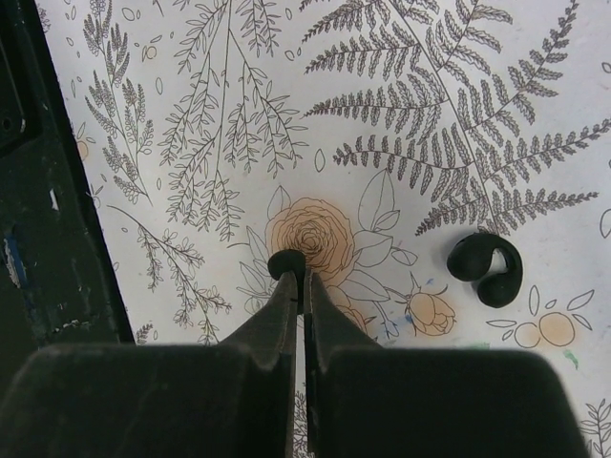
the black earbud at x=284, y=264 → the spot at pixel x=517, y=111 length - 10.5cm
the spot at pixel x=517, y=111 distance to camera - 13.2cm
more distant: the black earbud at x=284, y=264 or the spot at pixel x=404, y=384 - the black earbud at x=284, y=264
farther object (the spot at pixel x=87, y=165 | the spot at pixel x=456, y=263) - the spot at pixel x=87, y=165
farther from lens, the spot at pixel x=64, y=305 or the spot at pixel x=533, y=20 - the spot at pixel x=64, y=305
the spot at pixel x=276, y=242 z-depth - 16.9cm
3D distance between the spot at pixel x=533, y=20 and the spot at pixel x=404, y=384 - 14.6cm
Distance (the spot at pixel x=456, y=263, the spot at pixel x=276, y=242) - 7.6cm
